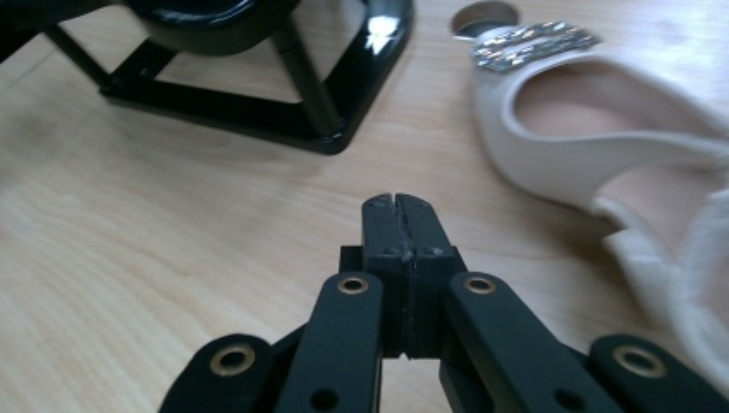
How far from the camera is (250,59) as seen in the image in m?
0.33

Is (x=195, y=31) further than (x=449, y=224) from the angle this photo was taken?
No

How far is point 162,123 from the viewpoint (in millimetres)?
313

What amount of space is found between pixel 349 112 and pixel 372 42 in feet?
0.23

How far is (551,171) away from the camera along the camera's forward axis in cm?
16.1

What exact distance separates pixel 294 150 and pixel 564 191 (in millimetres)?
167

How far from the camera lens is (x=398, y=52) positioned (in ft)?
0.90

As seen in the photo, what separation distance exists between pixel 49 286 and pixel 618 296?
1.102ft

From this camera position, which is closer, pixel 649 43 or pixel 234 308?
pixel 234 308

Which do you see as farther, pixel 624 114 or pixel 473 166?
pixel 473 166

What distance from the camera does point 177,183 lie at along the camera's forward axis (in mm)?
270

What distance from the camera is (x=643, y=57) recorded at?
223 millimetres

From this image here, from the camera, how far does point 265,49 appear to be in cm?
33.1

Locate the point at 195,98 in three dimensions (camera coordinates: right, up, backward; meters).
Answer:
(-0.136, 0.086, -0.300)

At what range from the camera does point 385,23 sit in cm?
28.5

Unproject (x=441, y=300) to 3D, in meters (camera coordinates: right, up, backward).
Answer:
(0.016, -0.020, -0.079)

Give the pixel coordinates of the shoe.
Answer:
(604, 129)

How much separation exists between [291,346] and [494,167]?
17.3 cm
